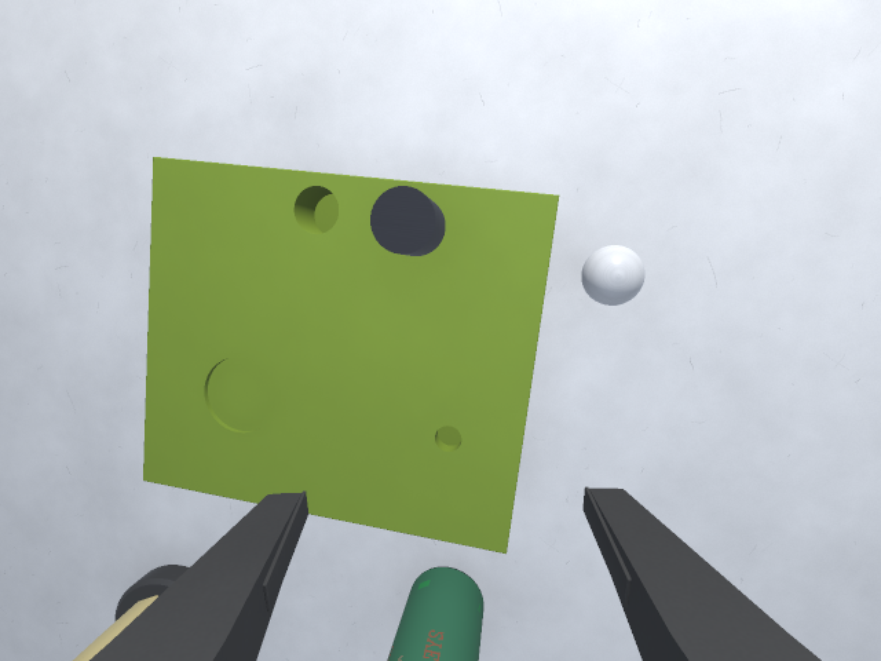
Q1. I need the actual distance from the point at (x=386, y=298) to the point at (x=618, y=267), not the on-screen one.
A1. 130 mm

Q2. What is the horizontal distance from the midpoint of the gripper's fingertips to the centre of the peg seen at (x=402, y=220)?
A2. 85 mm

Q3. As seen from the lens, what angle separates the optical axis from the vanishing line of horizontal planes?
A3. 79 deg

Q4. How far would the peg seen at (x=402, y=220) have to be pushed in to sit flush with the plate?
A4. 29 mm

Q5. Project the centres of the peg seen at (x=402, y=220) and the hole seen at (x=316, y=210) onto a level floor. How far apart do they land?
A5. 53 mm

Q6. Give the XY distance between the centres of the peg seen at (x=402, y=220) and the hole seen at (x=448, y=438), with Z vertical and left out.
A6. 109 mm

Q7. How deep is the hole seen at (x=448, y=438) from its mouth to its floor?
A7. 9 mm

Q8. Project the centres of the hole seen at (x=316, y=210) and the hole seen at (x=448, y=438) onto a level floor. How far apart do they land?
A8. 136 mm

